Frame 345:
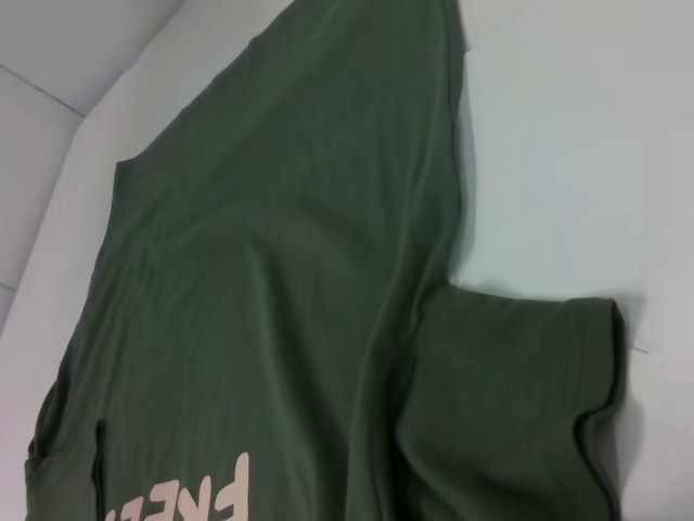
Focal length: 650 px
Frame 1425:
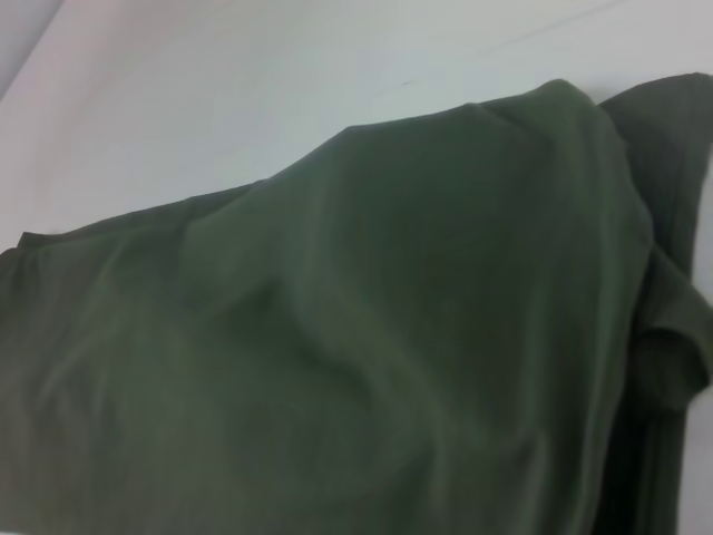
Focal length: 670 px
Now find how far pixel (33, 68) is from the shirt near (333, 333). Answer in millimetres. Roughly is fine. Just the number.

841

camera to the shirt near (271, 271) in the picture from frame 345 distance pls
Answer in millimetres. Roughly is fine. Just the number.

454

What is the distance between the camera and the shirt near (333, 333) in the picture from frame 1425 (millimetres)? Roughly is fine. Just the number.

291

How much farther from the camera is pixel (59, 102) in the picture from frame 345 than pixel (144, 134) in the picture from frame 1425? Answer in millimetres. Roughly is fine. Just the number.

631

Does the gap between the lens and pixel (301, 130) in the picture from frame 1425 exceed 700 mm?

no

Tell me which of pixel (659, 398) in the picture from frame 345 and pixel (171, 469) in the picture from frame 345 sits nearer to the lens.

pixel (659, 398) in the picture from frame 345

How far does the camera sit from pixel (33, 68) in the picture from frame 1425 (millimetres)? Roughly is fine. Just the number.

939

